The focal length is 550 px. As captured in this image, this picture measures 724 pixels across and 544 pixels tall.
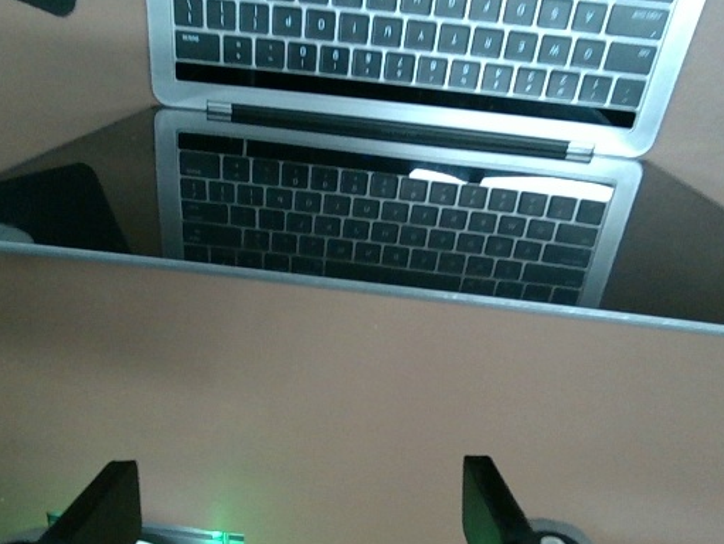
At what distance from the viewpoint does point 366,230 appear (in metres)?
0.198

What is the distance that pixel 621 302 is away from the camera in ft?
0.531

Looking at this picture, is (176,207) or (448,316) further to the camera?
(448,316)

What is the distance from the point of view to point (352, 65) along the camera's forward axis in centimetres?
31.6

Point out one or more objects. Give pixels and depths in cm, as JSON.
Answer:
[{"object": "raised screen", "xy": [347, 221], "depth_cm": 20.4}]

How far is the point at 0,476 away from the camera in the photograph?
1.657 ft

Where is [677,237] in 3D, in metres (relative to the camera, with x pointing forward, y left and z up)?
(0.219, -0.123, 0.014)

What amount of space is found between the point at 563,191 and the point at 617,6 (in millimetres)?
114

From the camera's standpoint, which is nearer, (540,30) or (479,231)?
(479,231)

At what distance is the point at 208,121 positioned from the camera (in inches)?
12.89

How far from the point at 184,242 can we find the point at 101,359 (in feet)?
1.034

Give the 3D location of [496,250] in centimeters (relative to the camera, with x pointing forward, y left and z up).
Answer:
(19.2, -4.6, 0.8)

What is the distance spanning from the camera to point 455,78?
1.039ft

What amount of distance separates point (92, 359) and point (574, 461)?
403 millimetres

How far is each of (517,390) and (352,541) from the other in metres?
0.231

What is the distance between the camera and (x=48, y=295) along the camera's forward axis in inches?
15.98

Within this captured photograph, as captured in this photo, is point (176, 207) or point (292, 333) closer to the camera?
point (176, 207)

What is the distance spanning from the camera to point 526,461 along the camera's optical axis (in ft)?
1.525
